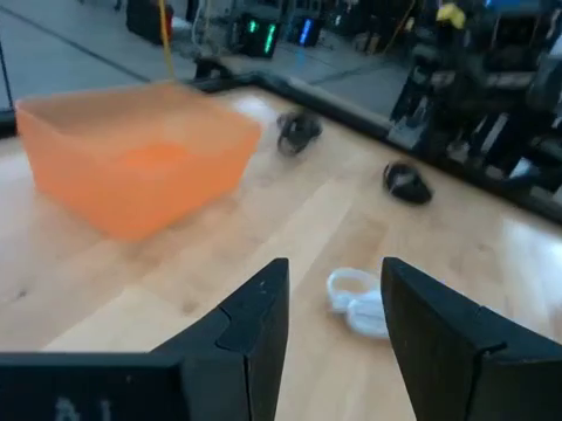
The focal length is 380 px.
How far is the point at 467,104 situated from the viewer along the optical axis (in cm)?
48.2

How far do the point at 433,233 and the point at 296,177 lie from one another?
178mm

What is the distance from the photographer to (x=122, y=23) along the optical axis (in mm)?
3944

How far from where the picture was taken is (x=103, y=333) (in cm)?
21.9

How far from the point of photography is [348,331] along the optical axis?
0.903 ft

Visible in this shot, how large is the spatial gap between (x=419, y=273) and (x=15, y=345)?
0.686 feet

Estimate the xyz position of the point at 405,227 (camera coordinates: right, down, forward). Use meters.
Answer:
(0.147, 0.020, 0.439)

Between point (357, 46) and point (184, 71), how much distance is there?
10.265 ft

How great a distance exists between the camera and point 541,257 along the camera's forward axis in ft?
1.561

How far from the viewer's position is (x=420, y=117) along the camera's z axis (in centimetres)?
68.4

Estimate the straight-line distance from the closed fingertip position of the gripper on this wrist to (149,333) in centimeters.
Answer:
16.0

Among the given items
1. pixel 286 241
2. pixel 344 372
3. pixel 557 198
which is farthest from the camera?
pixel 557 198

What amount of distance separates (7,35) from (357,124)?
3.147 meters

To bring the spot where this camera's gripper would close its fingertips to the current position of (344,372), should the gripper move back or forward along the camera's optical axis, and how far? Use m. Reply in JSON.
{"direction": "forward", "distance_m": 0.136}

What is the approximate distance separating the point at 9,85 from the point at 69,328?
2.540 metres

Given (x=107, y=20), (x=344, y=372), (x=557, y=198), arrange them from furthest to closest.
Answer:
1. (x=107, y=20)
2. (x=557, y=198)
3. (x=344, y=372)

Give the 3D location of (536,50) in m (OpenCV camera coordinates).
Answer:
(0.303, -0.189, 0.432)

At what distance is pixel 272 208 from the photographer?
386 mm

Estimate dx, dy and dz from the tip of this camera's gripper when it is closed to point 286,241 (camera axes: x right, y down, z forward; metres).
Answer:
(-0.010, 0.008, 0.238)

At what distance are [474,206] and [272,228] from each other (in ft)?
1.174

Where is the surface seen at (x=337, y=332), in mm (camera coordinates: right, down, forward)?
(41, 88, 271)

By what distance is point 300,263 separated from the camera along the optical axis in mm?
326

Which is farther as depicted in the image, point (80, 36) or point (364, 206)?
point (80, 36)

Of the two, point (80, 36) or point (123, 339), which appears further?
point (80, 36)

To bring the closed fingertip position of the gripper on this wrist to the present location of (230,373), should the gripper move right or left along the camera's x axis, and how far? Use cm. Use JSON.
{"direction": "left", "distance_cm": 2.2}

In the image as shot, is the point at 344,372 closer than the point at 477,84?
Yes

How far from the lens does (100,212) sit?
0.283 m
